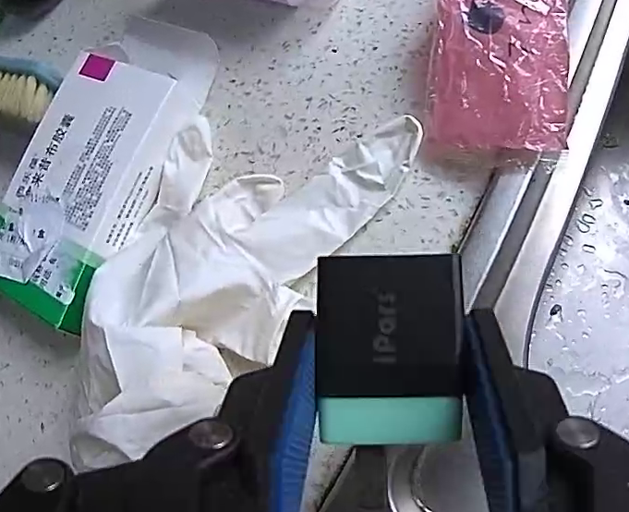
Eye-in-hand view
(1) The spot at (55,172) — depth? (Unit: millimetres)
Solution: 213 mm
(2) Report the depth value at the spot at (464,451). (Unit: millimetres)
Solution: 186 mm
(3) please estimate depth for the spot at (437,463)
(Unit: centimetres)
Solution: 18.5 cm
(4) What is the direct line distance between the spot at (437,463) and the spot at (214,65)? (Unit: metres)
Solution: 0.187 m
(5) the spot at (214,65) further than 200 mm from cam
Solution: Yes
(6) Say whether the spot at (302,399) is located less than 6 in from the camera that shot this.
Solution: Yes
